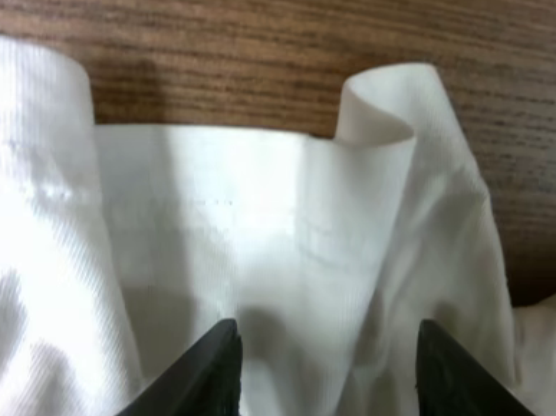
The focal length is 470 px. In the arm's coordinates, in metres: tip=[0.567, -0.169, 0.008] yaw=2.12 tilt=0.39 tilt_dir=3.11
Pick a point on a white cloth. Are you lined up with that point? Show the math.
White cloth: at (78, 238)
Where the gripper would land: (323, 330)
Offset right in the picture: about -0.047 m
Offset up in the picture: about 0.023 m
Picture right, in the arm's axes = (cos(yaw), sin(yaw)) = (cos(2.12), sin(2.12)) = (-0.522, 0.853)
Picture up, in the arm's axes = (-sin(yaw), cos(yaw)) = (-0.853, -0.522)
Move = offset right * picture right + offset up * picture up = -0.047 * (-0.522, 0.853) + 0.023 * (-0.853, -0.522) = (0.005, -0.052) m
Goal = tip + move = (0.567, -0.169) + (0.005, -0.052) = (0.572, -0.221) m
Length of the move = sqrt(0.005^2 + (-0.052)^2) = 0.052 m
Lined up (within 0.02 m)? 0.052 >= 0.02, so no
